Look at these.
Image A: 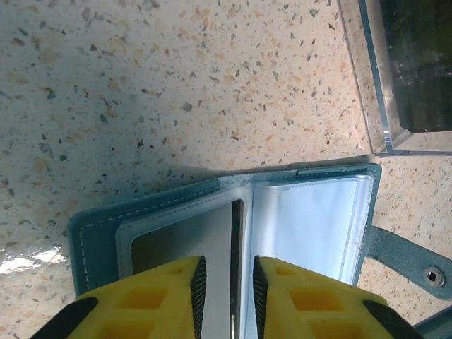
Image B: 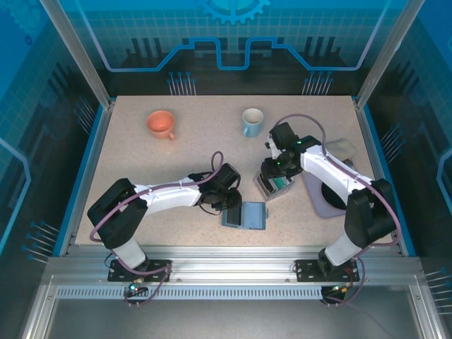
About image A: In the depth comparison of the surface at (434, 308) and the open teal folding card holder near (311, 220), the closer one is the open teal folding card holder near (311, 220).
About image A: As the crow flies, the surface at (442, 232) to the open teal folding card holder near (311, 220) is 15.3 centimetres.
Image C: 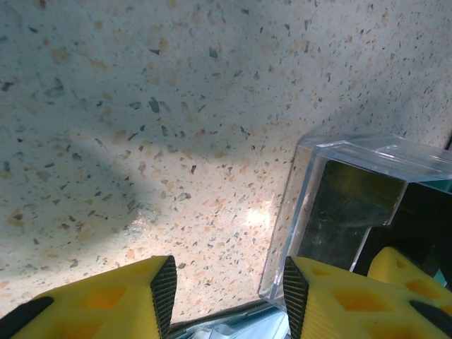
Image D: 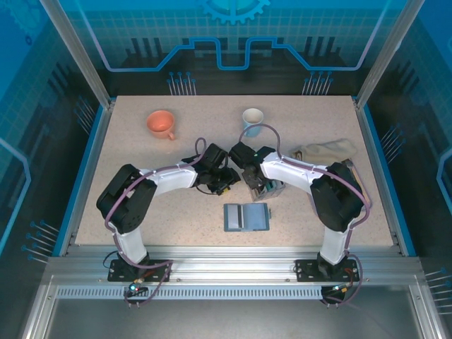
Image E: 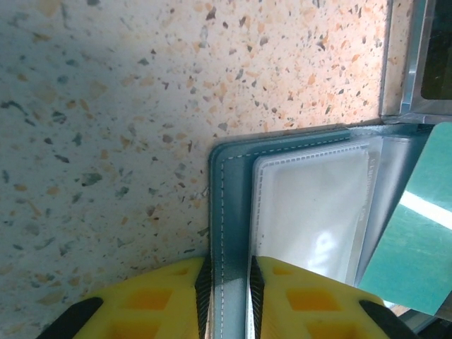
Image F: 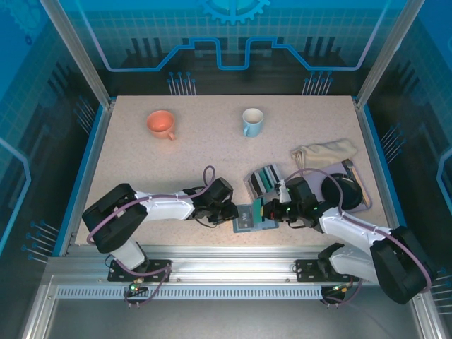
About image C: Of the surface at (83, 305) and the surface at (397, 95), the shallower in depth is the surface at (83, 305).
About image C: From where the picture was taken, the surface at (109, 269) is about 10.4 centimetres away.
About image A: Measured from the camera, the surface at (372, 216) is 16.1 centimetres away.
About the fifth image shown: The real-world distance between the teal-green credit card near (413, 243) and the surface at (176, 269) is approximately 10.1 centimetres.
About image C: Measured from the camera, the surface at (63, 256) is 9.1 centimetres away.
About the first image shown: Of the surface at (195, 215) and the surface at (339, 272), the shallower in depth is the surface at (195, 215).
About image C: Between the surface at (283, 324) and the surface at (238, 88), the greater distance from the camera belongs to the surface at (283, 324).
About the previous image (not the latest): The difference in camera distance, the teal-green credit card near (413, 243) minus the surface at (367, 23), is 2.3 centimetres.
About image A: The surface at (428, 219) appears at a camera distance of 20.3 centimetres.
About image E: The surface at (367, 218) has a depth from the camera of 11.7 centimetres.
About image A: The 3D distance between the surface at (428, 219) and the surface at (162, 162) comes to 20.4 centimetres.
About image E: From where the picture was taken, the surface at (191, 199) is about 8.1 centimetres away.
